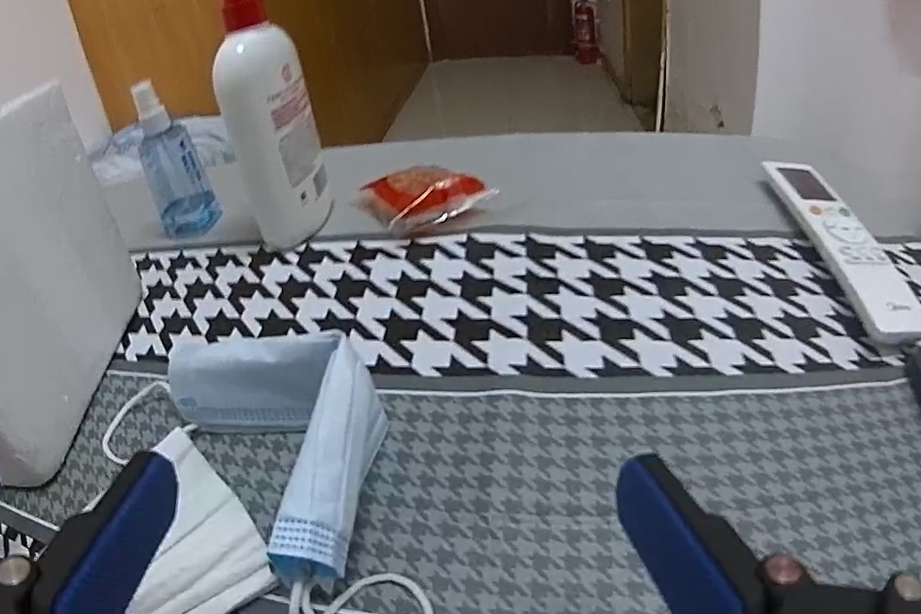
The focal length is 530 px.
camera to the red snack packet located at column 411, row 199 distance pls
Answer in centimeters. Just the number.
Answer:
33.3
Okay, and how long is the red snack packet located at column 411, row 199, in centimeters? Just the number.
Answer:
7.6
